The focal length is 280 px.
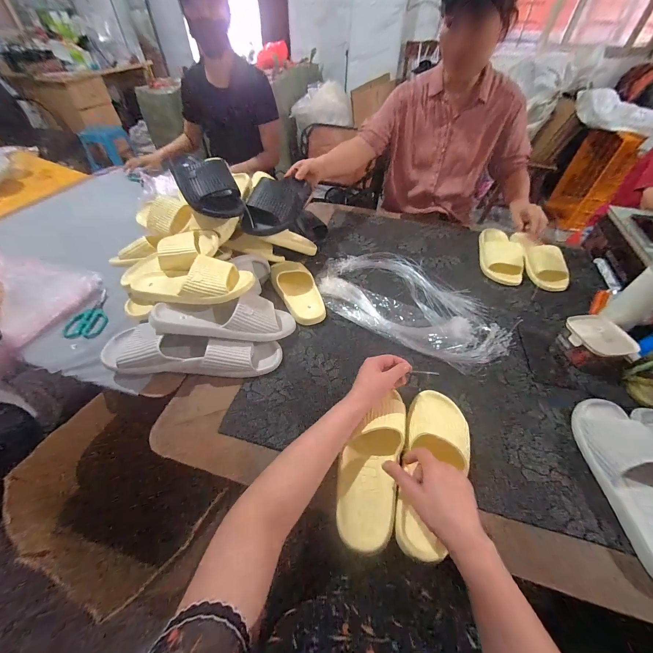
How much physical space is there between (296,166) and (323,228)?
0.20 m

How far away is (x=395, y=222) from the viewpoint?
3.345 ft

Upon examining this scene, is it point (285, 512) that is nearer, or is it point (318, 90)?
point (285, 512)

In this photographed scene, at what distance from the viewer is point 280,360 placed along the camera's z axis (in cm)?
60.1

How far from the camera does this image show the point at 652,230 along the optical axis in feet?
2.91

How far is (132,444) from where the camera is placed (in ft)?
2.18

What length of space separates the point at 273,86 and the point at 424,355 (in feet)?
7.43

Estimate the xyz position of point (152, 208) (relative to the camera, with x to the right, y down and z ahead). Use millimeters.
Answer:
(-441, -299, 723)

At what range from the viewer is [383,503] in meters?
0.43

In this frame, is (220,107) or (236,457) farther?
(220,107)

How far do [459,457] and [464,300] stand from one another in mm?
445

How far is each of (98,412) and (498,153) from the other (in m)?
1.39

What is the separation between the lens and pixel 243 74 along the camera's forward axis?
113.7 cm

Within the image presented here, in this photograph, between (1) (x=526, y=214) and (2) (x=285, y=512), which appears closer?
(2) (x=285, y=512)

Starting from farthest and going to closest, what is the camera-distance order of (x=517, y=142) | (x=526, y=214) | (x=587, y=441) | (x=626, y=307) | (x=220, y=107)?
(x=220, y=107), (x=517, y=142), (x=526, y=214), (x=626, y=307), (x=587, y=441)

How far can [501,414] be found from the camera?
21.79 inches

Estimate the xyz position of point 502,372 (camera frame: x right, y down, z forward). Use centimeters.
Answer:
(37.7, 9.9, 60.9)

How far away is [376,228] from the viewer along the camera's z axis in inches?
39.16

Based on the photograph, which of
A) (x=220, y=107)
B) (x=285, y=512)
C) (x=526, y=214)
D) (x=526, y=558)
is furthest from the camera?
(x=220, y=107)

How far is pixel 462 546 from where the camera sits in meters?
0.34

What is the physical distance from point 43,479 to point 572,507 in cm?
89.8

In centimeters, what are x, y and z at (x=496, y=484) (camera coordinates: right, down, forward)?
(28.3, 26.3, 47.4)

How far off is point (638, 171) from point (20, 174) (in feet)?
7.75
